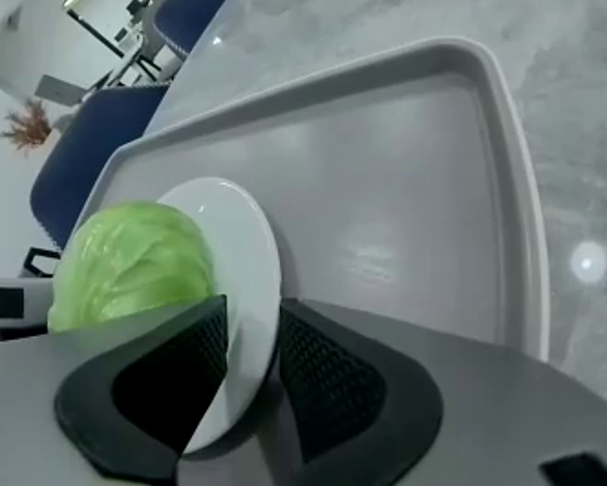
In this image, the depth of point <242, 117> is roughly 7.2 inches.
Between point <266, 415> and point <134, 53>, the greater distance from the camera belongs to point <134, 53>.
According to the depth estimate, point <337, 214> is 5.2 inches from the camera.
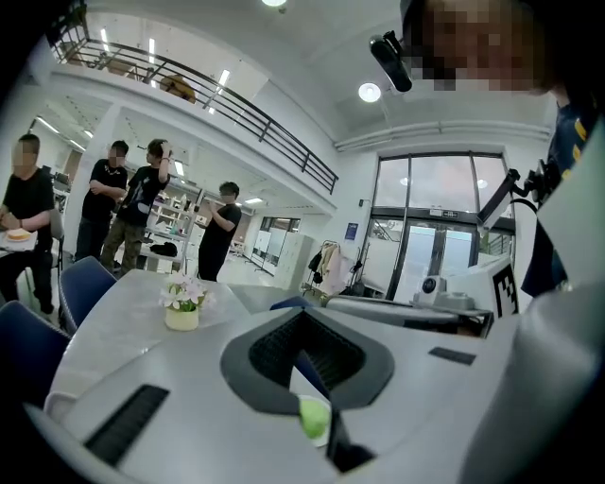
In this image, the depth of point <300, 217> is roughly 202.1 inches.
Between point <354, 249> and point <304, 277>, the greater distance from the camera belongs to point <304, 277>.
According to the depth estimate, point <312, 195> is 142.9 inches from the camera.
